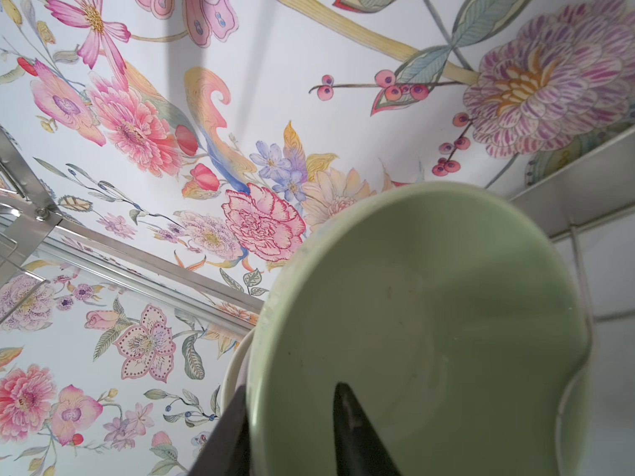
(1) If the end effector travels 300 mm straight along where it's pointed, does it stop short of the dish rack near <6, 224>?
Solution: no
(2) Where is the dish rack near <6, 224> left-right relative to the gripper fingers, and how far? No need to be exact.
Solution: left: 248 mm
